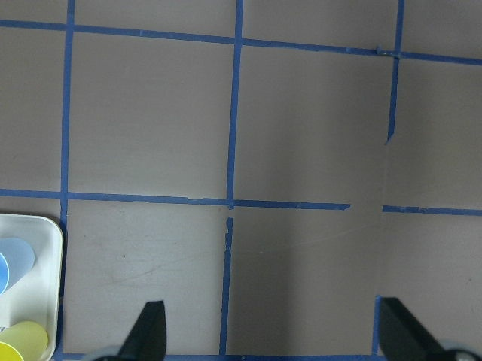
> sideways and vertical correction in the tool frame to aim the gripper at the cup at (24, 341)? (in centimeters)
29.9 cm to the left / 18.3 cm down
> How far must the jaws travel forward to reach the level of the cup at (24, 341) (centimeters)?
~27.1 cm
